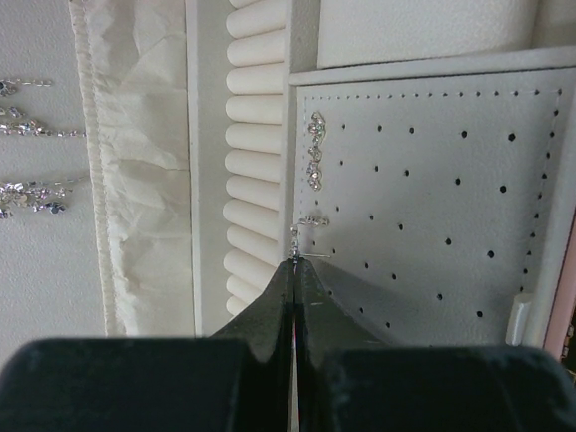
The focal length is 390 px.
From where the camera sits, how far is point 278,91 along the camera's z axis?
0.17 metres

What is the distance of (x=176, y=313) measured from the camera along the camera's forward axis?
9.20 inches

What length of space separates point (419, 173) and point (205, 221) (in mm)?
135

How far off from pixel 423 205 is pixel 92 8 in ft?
0.58

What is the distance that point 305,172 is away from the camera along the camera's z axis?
152 millimetres

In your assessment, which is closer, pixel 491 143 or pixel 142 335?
pixel 491 143

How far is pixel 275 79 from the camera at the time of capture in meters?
0.17

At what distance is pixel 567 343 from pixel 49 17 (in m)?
0.23

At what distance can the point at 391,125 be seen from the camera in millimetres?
115

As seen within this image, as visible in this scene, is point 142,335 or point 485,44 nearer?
point 485,44

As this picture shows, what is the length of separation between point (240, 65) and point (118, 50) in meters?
0.06

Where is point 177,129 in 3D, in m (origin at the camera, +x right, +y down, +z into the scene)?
(-0.059, -0.046, 0.211)

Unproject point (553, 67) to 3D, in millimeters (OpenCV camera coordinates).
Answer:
(56, -31, 80)

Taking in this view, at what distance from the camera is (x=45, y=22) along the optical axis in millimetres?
181

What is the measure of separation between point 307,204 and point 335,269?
2.8cm

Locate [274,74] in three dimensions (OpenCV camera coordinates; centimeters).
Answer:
(-0.6, -6.1, 17.0)

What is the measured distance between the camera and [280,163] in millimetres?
176

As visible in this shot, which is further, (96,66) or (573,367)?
(96,66)

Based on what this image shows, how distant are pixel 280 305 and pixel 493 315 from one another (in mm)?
54

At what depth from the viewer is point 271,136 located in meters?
0.18

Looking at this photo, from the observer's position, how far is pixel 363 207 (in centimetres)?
12.8

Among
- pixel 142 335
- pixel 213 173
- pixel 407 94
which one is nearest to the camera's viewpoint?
pixel 407 94

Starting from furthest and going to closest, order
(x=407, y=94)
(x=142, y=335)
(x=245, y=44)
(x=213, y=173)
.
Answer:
(x=142, y=335) → (x=213, y=173) → (x=245, y=44) → (x=407, y=94)
